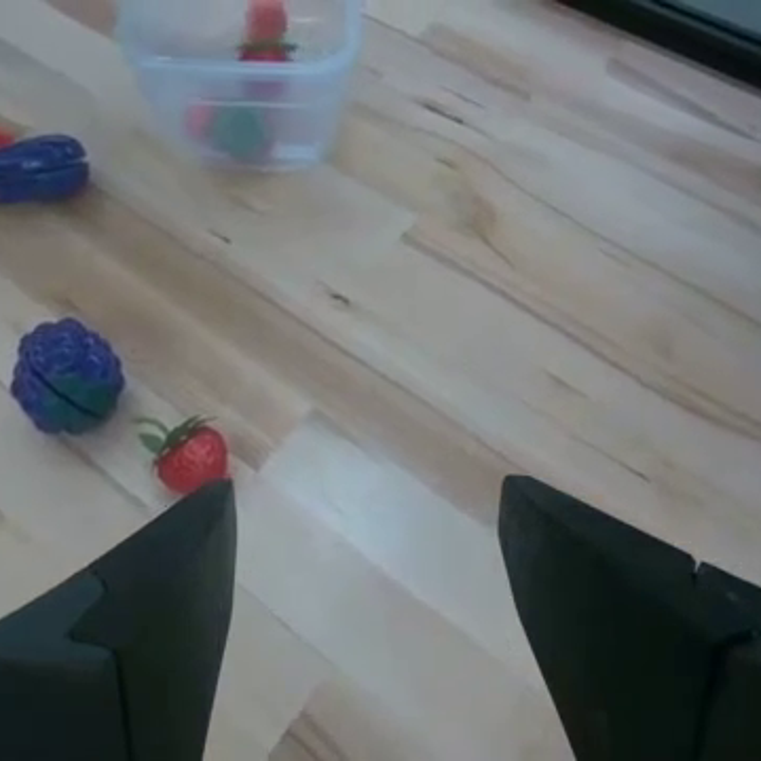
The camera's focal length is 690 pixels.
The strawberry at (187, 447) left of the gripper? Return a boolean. true
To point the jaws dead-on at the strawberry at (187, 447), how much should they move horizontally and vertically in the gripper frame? In the gripper's frame, pointing the fingers straight at the strawberry at (187, 447) calls for a shift of 6.3 centimetres to the left and 7.5 centimetres down.
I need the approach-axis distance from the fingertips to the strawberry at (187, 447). The along-axis distance from the fingertips to the strawberry at (187, 447) works out to 17.6 centimetres.
